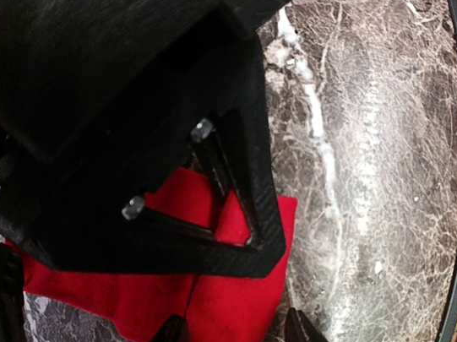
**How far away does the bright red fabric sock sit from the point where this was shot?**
Around 3.8 inches.

